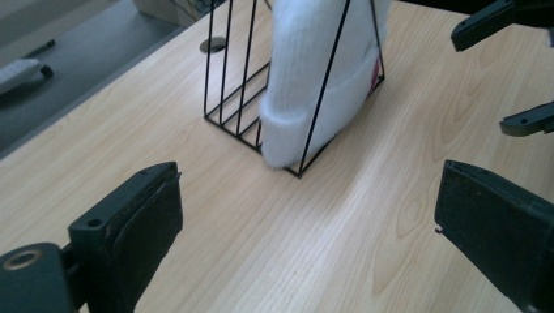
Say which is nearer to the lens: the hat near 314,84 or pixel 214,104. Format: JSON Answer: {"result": "hat near 314,84"}
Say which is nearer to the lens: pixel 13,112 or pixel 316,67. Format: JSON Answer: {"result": "pixel 316,67"}
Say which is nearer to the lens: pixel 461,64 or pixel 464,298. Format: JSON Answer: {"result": "pixel 464,298"}
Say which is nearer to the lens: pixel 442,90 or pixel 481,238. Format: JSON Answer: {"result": "pixel 481,238"}
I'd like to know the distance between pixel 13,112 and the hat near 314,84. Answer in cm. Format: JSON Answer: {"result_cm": 173.3}
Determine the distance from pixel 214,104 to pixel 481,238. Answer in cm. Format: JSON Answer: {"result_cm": 35.5}
